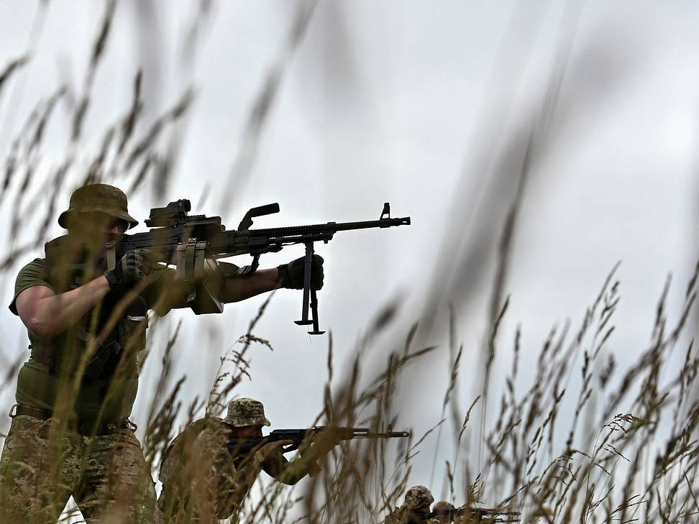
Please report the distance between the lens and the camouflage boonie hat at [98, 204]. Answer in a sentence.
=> The camouflage boonie hat at [98, 204] sits about 4.68 metres away.
